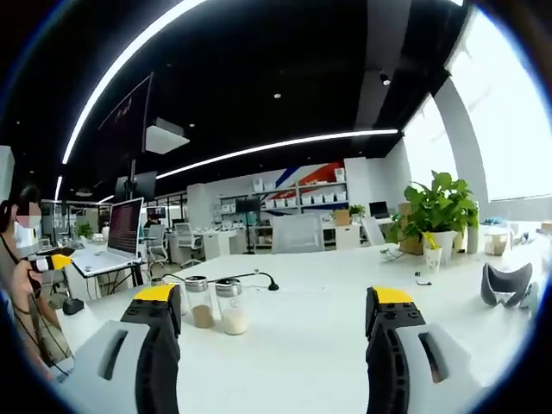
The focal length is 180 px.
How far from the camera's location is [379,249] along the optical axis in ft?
2.962

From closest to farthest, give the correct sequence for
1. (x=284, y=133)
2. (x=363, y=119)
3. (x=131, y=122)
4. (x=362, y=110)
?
1. (x=131, y=122)
2. (x=362, y=110)
3. (x=363, y=119)
4. (x=284, y=133)

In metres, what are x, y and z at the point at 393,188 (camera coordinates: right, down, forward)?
(3.250, -0.489, 4.167)

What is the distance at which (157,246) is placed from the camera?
7.622 feet

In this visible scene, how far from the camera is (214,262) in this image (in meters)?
1.026

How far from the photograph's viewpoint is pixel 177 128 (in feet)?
8.725

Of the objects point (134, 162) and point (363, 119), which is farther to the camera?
point (363, 119)

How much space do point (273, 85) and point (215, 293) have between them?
2.614 meters

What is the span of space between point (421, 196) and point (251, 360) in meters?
0.766

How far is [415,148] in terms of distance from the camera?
9.009 feet

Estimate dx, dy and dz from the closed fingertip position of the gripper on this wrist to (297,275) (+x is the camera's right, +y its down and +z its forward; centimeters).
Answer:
(8.5, 23.0, 58.0)

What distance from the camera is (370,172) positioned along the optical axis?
15.146ft

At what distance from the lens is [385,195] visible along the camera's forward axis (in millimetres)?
4403

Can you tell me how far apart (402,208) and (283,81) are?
227.9 cm

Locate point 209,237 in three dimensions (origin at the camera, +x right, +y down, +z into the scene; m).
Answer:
(-1.292, 0.618, 3.393)

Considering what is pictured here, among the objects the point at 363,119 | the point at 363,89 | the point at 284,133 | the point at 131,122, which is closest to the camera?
the point at 131,122

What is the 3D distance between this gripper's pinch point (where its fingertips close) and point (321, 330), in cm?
28.6

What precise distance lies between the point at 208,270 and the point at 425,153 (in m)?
3.733

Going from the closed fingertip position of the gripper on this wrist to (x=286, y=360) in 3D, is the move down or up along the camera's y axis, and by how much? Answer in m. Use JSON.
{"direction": "down", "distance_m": 0.208}

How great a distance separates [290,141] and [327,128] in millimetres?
854

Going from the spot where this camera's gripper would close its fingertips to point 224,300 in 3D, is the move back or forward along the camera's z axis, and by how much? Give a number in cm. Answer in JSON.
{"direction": "forward", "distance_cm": 19.3}

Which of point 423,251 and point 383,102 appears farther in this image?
point 383,102

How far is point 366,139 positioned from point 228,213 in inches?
171.37

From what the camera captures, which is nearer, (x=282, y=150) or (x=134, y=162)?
(x=134, y=162)

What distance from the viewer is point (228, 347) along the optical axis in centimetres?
26.8

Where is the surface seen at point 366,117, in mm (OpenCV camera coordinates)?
(1785, -1729, 2907)

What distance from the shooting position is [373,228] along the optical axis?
162.2 centimetres
